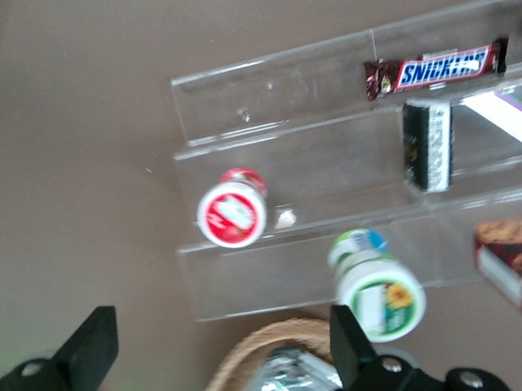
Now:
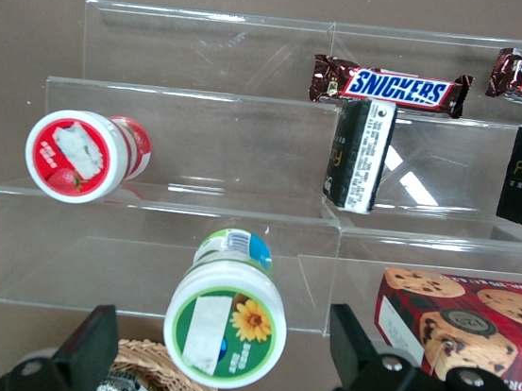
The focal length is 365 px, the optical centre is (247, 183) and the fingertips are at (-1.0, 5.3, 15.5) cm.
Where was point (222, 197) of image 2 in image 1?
[330, 205]
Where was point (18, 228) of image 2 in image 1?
[203, 271]
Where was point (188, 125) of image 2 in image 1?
[286, 158]
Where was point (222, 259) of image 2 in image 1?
[362, 261]
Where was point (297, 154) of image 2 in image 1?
[376, 153]
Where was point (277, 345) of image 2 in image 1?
[418, 306]
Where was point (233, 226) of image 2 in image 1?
[351, 228]
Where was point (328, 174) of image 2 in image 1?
[406, 163]
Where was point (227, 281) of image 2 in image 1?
[374, 277]
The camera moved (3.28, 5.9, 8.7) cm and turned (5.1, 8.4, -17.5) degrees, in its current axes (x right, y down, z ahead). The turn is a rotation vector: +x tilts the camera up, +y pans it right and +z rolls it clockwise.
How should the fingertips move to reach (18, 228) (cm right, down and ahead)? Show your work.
Match in image 1: (203, 271)
Lens distortion: small
Corrected for the turn = (203, 271) rotated by (-5.1, -8.4, 17.5) degrees = (115, 283)
Parallax in x = 115 - 18 = 97 px
Pixels from centre = 115 - 247 = -132 px
Depth = (focal length * move right - pixels from centre * move ahead) / parallax = (365 * 3.28 - (-132) * 8.7) / 97 = (1197.2 - (-1148.4)) / 97 = 2345.6 / 97 = 24.2 cm
Right of the camera ~ -15.4 cm
Down from the camera ~ 3.0 cm
Offset = (right, down, depth) - fingertips = (-15.4, 3.0, 24.2) - (-1.0, 5.3, 15.5) = (-14.4, -2.3, 8.7) cm
Would closing now pinch that exact spot? no
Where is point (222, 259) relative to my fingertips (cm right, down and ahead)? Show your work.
Match in image 1: (362, 261)
Lens distortion: small
Corrected for the turn = (362, 261) rotated by (-5.1, -8.4, 17.5) degrees = (275, 316)
Parallax in y = 316 - 259 = 57 px
Pixels from centre = 316 - 183 = 133 px
Depth = (focal length * move down - pixels from centre * move ahead) / parallax = (365 * 5.9 - 133 * 8.7) / 57 = (2153.5 - 1157.1) / 57 = 996.4 / 57 = 17.5 cm
Right of the camera = (x - centre x) * depth / focal length = (222 - 247) * 17.5 / 365 = -1.2 cm
Down from the camera = (y - centre y) * depth / focal length = (259 - 183) * 17.5 / 365 = 3.6 cm
Offset = (right, down, depth) - fingertips = (-1.2, 3.6, 17.5) - (-1.0, 5.3, 15.5) = (-0.2, -1.7, 2.0) cm
Would closing now pinch that exact spot? no
